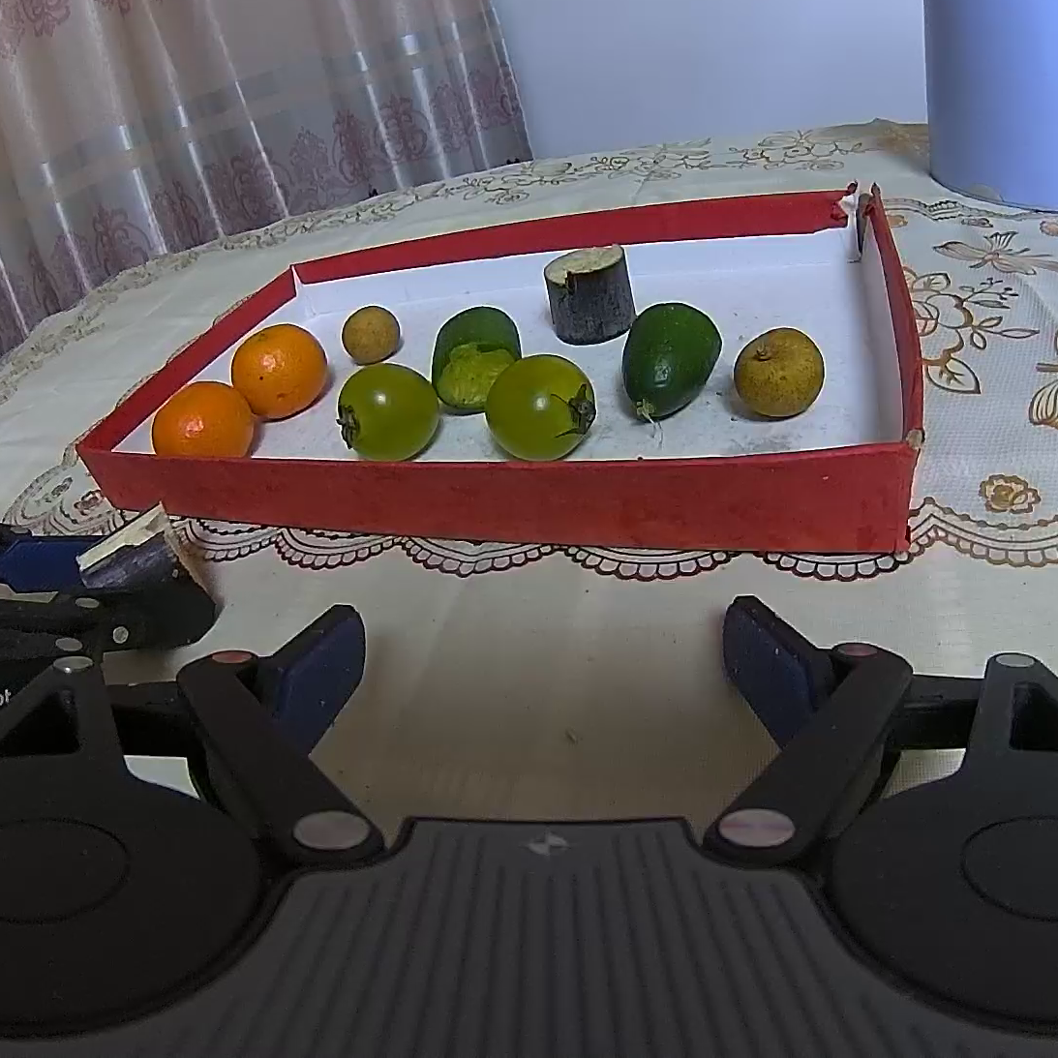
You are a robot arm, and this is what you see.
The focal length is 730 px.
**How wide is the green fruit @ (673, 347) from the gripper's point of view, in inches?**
The green fruit @ (673, 347): about 1.1 in.

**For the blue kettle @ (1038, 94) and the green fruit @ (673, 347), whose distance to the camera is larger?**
The blue kettle is deeper.

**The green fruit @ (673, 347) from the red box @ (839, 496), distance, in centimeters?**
About 8.7 cm.

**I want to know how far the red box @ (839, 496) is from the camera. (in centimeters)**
16.0 cm, roughly.

